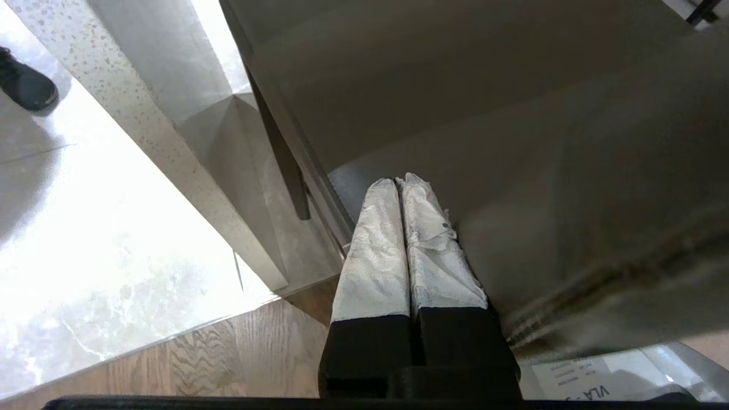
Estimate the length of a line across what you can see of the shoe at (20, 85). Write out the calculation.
Actual size ≈ 10.8 cm
Edges: (11, 99), (33, 68)
Size in the image = sqrt((33 - 11)^2 + (99 - 68)^2) = 38 px
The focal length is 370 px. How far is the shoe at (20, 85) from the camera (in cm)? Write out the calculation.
Depth = focal length * actual size / size in the image = 370 * 10.8 / 38 = 105.2 cm
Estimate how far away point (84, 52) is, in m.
0.235
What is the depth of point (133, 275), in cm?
83.6
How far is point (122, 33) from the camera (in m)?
0.260
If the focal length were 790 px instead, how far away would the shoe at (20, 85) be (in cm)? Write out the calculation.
Depth = focal length * actual size / size in the image = 790 * 10.8 / 38 = 224.5 cm
